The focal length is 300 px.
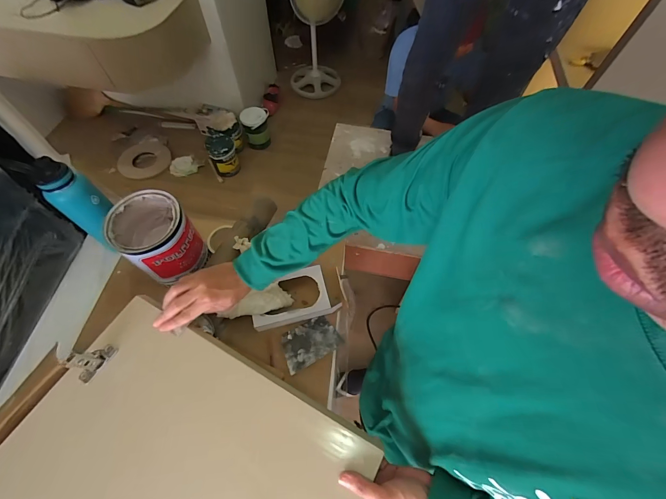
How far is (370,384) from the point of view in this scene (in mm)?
634

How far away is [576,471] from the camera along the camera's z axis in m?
0.217

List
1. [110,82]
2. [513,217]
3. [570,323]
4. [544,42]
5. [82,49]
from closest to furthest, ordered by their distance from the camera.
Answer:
1. [570,323]
2. [513,217]
3. [544,42]
4. [82,49]
5. [110,82]

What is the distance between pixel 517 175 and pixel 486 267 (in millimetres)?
87

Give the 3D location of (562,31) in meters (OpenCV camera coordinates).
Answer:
(0.543, -0.516, 0.718)

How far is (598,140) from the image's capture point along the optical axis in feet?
0.696

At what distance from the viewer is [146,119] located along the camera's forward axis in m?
2.203

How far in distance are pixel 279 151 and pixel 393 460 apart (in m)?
1.893

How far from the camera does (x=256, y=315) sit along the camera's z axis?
711mm

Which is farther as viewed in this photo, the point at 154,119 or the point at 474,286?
the point at 154,119

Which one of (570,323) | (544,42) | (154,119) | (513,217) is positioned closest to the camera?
(570,323)

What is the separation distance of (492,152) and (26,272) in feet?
3.187

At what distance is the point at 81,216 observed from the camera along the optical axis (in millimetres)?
717

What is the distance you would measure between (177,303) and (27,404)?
0.276 m

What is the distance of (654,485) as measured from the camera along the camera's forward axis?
0.582 feet

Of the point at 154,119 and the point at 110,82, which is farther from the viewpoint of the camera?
the point at 154,119

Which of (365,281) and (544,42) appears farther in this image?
(365,281)

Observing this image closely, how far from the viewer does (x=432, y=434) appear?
16.31 inches

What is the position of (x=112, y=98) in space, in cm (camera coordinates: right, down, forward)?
(-155.9, -106.9, 214.2)

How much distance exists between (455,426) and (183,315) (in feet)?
1.432

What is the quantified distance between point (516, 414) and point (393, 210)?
10.39 inches

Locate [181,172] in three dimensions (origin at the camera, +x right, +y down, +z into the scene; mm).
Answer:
(-1010, -515, 2025)

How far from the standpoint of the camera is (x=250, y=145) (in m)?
2.055
